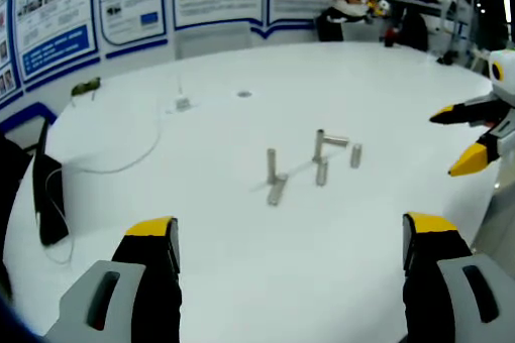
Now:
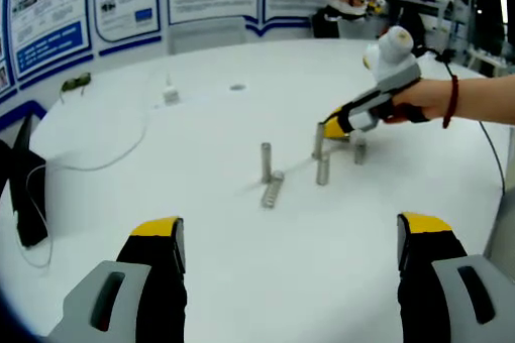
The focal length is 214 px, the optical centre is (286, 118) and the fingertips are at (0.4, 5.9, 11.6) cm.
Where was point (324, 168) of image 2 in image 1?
[324, 171]
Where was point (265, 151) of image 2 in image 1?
[270, 156]
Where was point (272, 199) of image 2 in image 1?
[277, 199]
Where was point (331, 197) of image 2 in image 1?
[332, 197]
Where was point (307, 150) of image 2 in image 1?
[308, 154]
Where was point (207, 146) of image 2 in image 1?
[217, 151]
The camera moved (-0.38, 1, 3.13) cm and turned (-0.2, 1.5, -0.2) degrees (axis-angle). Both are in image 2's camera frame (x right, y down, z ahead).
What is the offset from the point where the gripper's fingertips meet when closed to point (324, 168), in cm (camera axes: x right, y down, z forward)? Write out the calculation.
Match in image 1: (324, 171)
Lens distortion: small
With the camera's turn undone = (324, 171) rotated by (0.2, -1.5, 0.2) degrees = (318, 170)
Disparity in x = 318 - 324 = -6 px, too small to triangulate
Depth by eye ≈ 28.6 cm
Right of the camera ≈ 5.2 cm
Down from the camera ≈ 7.0 cm
Offset = (right, down, depth) - fingertips = (5.2, 7.0, 28.6) - (0.4, 5.9, 11.6) = (4.8, 1.1, 17.0) cm
Would the fingertips close on that exact spot? no
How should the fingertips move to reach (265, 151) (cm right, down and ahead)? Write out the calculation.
Match in image 1: (270, 156)
Lens distortion: small
With the camera's turn undone = (270, 156) rotated by (0.2, -1.5, 0.2) degrees = (264, 155)
Disparity in y = 155 - 151 = 4 px, too small to triangulate
Depth by eye ≈ 24.4 cm
Right of the camera ≈ -2.5 cm
Down from the camera ≈ 3.9 cm
Offset = (right, down, depth) - fingertips = (-2.5, 3.9, 24.4) - (0.4, 5.9, 11.6) = (-2.9, -2.0, 12.8) cm
Would the fingertips close on that exact spot? no
